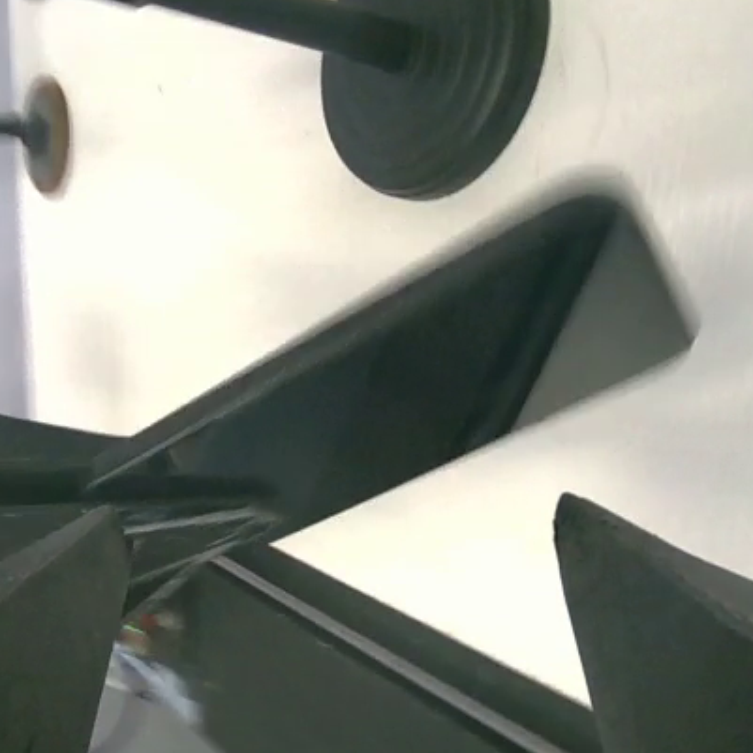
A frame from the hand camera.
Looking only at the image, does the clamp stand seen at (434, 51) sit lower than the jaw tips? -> No
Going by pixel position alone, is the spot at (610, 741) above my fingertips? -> No
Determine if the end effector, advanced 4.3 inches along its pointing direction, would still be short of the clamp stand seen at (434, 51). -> Yes
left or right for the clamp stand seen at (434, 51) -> Right
